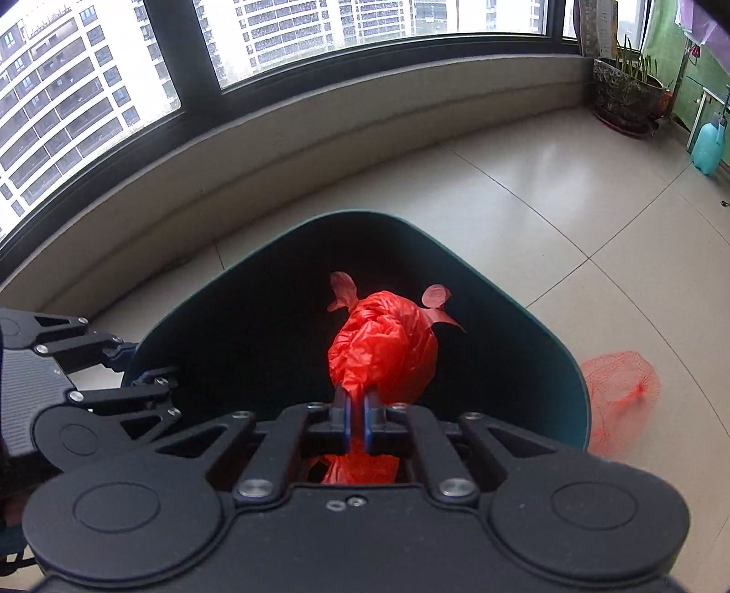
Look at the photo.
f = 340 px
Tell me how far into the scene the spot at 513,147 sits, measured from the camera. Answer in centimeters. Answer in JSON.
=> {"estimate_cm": 73.4}
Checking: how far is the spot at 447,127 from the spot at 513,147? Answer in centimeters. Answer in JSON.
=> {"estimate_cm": 18.2}
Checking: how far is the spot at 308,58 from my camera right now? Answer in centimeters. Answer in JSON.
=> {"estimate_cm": 54.7}
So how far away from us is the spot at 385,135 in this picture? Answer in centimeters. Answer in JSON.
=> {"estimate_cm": 69.0}
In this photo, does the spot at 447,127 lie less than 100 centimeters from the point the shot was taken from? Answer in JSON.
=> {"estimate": true}
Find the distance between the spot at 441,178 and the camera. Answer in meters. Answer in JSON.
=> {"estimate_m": 0.680}
